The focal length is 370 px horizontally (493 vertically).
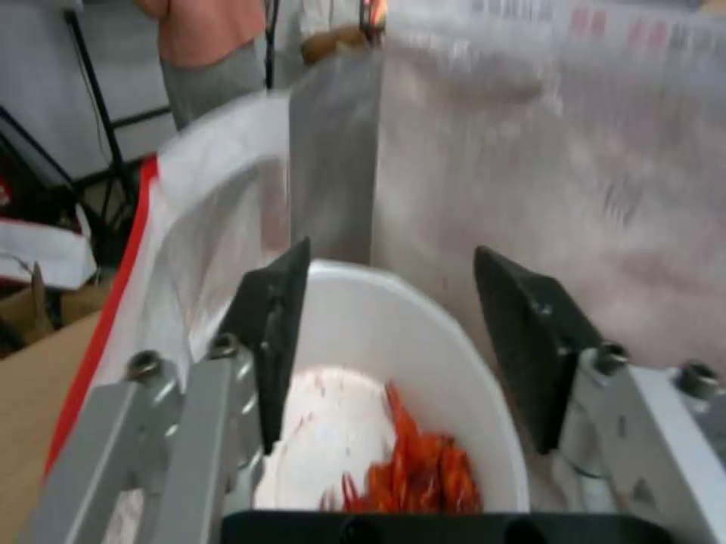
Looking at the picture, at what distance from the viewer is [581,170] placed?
27.7 centimetres

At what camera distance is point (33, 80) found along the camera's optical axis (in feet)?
6.78

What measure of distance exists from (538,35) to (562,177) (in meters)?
0.08

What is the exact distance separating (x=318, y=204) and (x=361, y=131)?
0.06 m

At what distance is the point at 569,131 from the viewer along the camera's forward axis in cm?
27.9

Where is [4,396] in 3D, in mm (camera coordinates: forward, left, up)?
(434, 429, -111)

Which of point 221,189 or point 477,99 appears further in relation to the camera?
point 477,99

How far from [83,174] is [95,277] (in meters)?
1.28

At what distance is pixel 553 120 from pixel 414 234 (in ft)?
0.45

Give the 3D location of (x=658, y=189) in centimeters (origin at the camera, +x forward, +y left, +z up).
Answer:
(23.6, -19.2, 4.1)

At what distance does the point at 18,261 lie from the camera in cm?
126.4

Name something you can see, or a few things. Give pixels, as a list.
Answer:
- white round bowl [454, 378]

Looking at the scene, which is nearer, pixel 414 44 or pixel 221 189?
pixel 221 189

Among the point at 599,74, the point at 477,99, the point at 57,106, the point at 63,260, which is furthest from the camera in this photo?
the point at 57,106

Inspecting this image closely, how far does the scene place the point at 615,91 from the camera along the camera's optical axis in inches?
9.83

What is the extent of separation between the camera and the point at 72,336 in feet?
1.62

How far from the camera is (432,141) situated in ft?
1.08

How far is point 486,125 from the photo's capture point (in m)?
0.31
